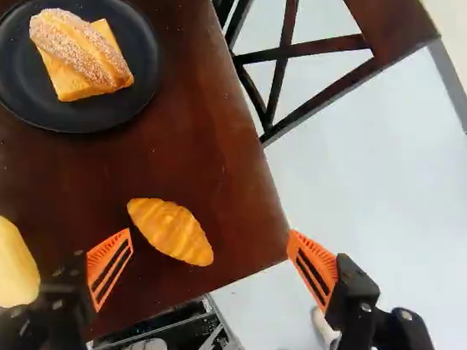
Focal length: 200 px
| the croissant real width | 6.8cm. |
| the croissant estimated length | 12.8cm. |
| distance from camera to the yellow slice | 28.2cm. |
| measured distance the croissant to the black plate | 29.4cm. |
